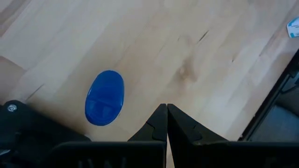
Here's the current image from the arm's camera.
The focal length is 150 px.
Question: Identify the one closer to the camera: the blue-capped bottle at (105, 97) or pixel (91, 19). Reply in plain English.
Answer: It looks like the blue-capped bottle at (105, 97) is nearer.

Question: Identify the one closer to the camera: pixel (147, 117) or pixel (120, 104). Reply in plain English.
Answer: It looks like pixel (120, 104) is nearer.

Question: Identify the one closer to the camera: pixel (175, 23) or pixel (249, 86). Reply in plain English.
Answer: It looks like pixel (175, 23) is nearer.

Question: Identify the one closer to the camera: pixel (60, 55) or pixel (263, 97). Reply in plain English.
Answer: It looks like pixel (60, 55) is nearer.

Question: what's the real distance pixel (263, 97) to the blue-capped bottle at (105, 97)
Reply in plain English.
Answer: Best guess: 41.2 cm.

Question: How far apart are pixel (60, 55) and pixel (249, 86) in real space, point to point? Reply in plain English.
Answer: ~42.0 cm

